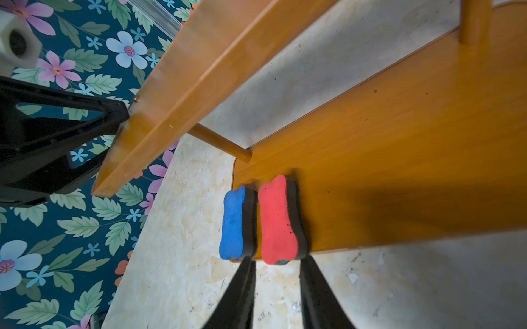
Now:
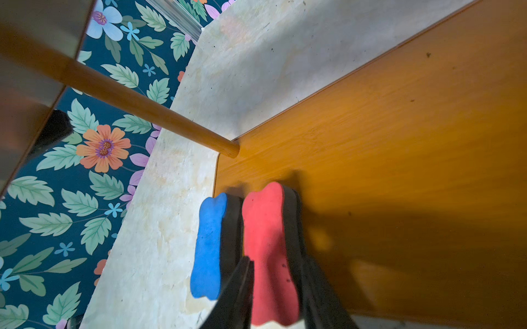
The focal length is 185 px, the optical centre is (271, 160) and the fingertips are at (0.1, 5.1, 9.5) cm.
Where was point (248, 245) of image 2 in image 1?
[262, 217]
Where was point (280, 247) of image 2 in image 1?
[285, 215]
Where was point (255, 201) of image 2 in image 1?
[267, 189]
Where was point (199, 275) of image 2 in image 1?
[226, 243]
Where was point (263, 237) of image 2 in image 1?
[273, 210]
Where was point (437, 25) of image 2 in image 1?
[383, 71]
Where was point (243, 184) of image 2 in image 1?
[255, 180]
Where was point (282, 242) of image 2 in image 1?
[286, 211]
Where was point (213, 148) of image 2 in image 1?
[232, 154]
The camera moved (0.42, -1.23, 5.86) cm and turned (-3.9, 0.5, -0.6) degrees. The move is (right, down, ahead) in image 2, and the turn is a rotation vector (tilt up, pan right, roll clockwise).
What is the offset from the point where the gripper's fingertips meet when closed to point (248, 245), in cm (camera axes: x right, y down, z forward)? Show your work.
Match in image 1: (262, 217)
Lens distortion: small
Corrected for the turn = (262, 217) rotated by (3.9, -0.5, 0.6) degrees = (260, 203)
Parallax in y = 203 - 245 = -42 px
Pixels from centre = 203 - 160 = 43 px
Depth = (focal length · move down - pixels from centre · move ahead) / parallax = (185 · (-1.23) - 43 · 5.86) / (-42) = (-227.55 - 251.98) / (-42) = -479.53 / (-42) = 11.4 cm
Right of the camera ≈ -1.4 cm
Down from the camera ≈ 4.9 cm
Offset = (right, down, depth) - fingertips = (-1.4, 4.9, 11.4) - (0.1, 5.1, 9.5) = (-1.5, -0.2, 1.9) cm
If I closed now, would that point be between the fingertips? no
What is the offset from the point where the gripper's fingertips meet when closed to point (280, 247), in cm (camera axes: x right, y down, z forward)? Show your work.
Match in image 1: (285, 215)
Lens distortion: small
Corrected for the turn = (285, 215) rotated by (3.9, -0.5, 0.6) degrees = (283, 202)
Parallax in y = 202 - 247 = -45 px
Pixels from centre = 202 - 160 = 42 px
Depth = (focal length · move down - pixels from centre · move ahead) / parallax = (185 · (-1.23) - 42 · 5.86) / (-45) = (-227.55 - 246.12) / (-45) = -473.67 / (-45) = 10.5 cm
Right of the camera ≈ 0.5 cm
Down from the camera ≈ 4.7 cm
Offset = (right, down, depth) - fingertips = (0.5, 4.7, 10.5) - (0.1, 5.1, 9.5) = (0.4, -0.4, 1.0) cm
If I closed now, would that point be between the fingertips? maybe
